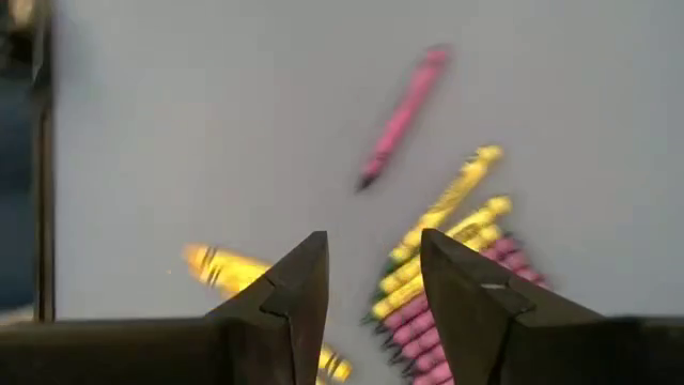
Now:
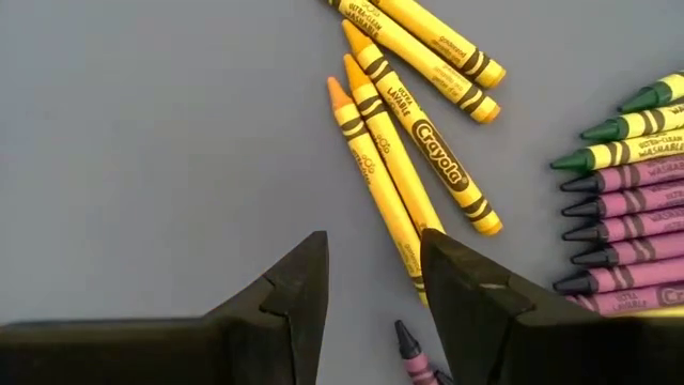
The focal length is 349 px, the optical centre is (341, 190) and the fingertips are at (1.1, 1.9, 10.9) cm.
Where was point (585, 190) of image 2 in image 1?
[386, 331]
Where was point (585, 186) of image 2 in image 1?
[384, 328]
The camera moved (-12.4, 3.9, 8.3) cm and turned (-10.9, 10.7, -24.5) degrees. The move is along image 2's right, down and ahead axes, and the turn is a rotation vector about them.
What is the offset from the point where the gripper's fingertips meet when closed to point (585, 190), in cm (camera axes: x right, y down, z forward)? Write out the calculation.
Same point in image 1: (386, 331)
Lens distortion: small
Without the rotation = (386, 331) rotated by (10.9, -10.7, 24.5) degrees = (276, 253)
Shift in x = 276 - 585 = -309 px
Pixels from centre = 276 - 341 = -65 px
Depth = (focal length * move right - pixels from centre * move ahead) / shift = (349 * (-12.4) - (-65) * 8.3) / (-309) = (-4327.6 - (-539.5)) / (-309) = -3788.1 / (-309) = 12.3 cm
Right of the camera = (x - centre x) * depth / focal length = (585 - 341) * 12.3 / 349 = 8.6 cm
Down from the camera = (y - centre y) * depth / focal length = (190 - 190) * 12.3 / 349 = 0.0 cm
Offset = (right, down, depth) - fingertips = (8.6, 0.0, 12.3) - (1.1, 1.9, 10.9) = (7.5, -1.9, 1.4) cm
If I closed now, would that point be between the fingertips? no
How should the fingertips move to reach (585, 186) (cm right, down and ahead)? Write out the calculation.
Same point in image 1: (384, 328)
Lens distortion: small
Without the rotation = (384, 328) rotated by (10.9, -10.7, 24.5) degrees = (275, 250)
Shift in x = 275 - 585 = -310 px
Pixels from centre = 275 - 341 = -66 px
Depth = (focal length * move right - pixels from centre * move ahead) / shift = (349 * (-12.4) - (-66) * 8.3) / (-310) = (-4327.6 - (-547.8)) / (-310) = -3779.8 / (-310) = 12.2 cm
Right of the camera = (x - centre x) * depth / focal length = (585 - 341) * 12.2 / 349 = 8.5 cm
Down from the camera = (y - centre y) * depth / focal length = (186 - 190) * 12.2 / 349 = -0.1 cm
Offset = (right, down, depth) - fingertips = (8.5, -0.1, 12.2) - (1.1, 1.9, 10.9) = (7.4, -2.0, 1.3) cm
If I closed now, would that point be between the fingertips? no
